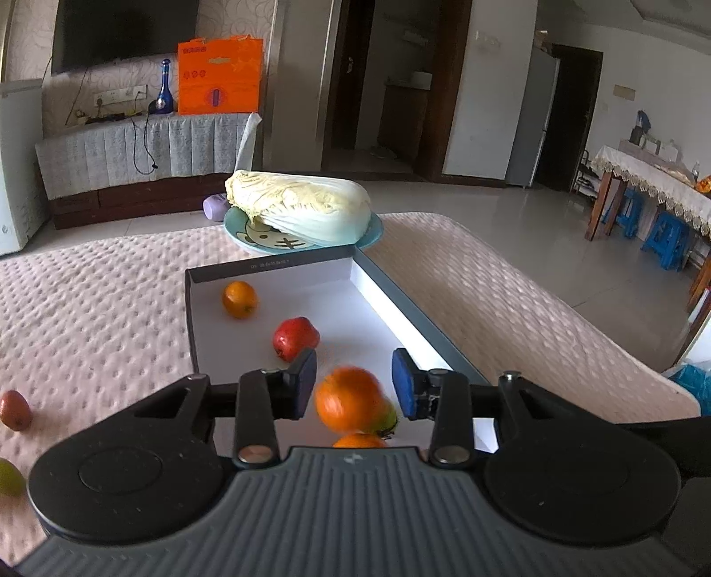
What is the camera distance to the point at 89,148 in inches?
44.94

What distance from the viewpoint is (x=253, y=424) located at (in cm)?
7.2

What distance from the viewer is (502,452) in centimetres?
5.5

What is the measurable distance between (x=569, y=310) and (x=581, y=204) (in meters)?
3.76

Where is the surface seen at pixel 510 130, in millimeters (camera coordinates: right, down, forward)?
(1418, -1349, 2571)

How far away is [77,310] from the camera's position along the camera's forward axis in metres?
0.26

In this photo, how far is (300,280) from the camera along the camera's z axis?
1.097 feet

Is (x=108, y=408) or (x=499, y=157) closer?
(x=108, y=408)

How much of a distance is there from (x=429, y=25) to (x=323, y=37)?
6.523ft

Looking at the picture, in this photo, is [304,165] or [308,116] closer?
[308,116]

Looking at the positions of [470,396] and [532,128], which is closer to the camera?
[470,396]

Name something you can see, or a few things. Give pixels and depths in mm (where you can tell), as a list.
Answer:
- brown fruit (16,411)
- motion-blurred orange (349,397)
- napa cabbage (302,202): 381 mm
- shallow white box (338,275): 357 mm
- red apple (296,337): 240 mm
- green fruit (9,477)

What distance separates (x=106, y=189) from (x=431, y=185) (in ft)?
7.63

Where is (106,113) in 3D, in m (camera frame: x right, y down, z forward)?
(-1.469, -0.974, 1.366)

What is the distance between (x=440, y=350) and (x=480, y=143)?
2792mm

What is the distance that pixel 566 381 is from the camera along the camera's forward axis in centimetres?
26.4

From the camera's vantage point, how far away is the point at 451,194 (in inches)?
98.44

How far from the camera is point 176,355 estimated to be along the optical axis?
0.801 feet
